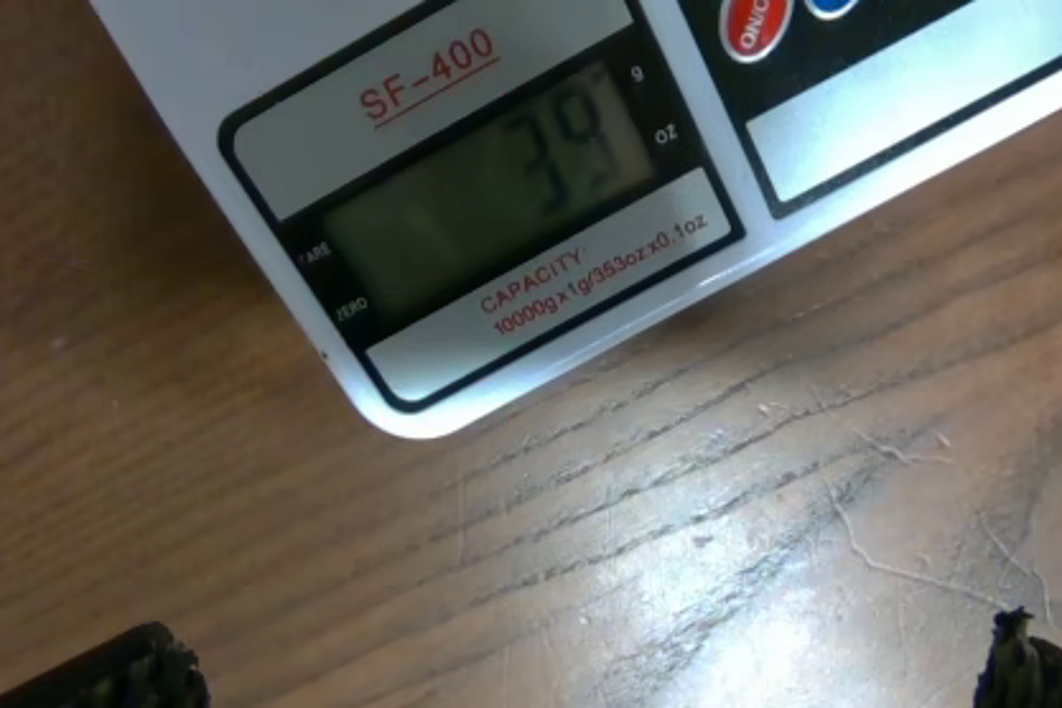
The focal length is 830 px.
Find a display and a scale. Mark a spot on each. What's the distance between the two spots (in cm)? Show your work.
Display: at (454, 217), depth ≈ 13.6 cm
Scale: at (518, 128), depth ≈ 13.2 cm
Offset in the image plane ≈ 1.7 cm
Depth offset = 13.6 − 13.2 = 0.4 cm
Total distance = √(offset in the image plane² + depth offset²) = √(1.7² + 0.4²) = 1.7 cm
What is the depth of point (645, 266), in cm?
14.1
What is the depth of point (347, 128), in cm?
13.0
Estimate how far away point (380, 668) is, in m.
0.175
